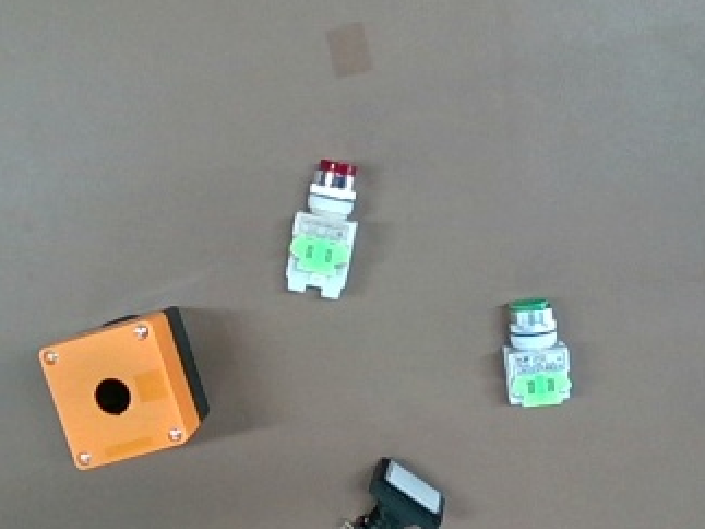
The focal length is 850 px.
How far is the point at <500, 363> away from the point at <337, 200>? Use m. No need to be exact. 0.15 meters
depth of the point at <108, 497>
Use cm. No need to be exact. 56 centimeters
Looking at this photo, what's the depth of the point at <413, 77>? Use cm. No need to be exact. 53 centimeters
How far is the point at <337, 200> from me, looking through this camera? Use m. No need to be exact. 0.52 meters
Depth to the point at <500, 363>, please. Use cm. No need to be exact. 54 centimeters
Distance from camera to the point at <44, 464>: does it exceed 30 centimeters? Yep
